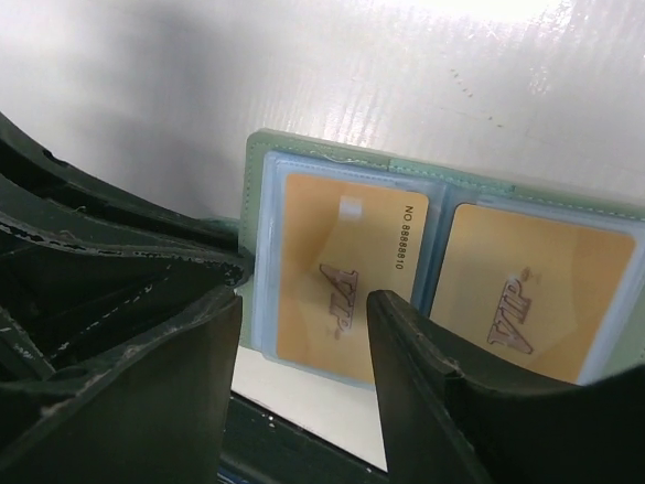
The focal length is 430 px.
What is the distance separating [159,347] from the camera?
0.088 metres

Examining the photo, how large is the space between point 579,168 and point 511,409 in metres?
0.121

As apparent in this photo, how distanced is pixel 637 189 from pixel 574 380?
6.9cm

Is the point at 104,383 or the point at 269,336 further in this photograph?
the point at 269,336

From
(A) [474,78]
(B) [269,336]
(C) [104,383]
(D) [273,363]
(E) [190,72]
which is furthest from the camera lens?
(D) [273,363]

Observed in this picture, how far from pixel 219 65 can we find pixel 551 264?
0.456 ft

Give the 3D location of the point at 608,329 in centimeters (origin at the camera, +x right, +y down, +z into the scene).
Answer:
(9.6, 2.9, 14.9)

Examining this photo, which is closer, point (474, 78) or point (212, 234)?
point (474, 78)

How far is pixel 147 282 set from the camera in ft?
0.510

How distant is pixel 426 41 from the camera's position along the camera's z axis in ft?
0.467

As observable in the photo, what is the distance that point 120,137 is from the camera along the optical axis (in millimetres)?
193

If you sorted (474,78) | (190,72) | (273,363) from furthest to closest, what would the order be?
(273,363), (190,72), (474,78)

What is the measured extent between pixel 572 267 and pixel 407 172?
6.2 cm

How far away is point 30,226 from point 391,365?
100 millimetres

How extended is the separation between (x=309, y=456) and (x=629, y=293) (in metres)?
0.169

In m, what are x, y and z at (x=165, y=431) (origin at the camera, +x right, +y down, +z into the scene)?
(-0.027, 0.033, 0.075)

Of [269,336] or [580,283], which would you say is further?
[269,336]

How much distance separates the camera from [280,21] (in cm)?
15.4

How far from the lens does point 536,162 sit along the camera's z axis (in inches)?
5.72

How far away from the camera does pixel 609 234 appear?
13.7 centimetres

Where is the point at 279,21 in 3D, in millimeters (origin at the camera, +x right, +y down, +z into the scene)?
(-15, -79, 154)

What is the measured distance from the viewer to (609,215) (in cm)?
14.1

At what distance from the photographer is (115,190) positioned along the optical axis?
16.0 centimetres
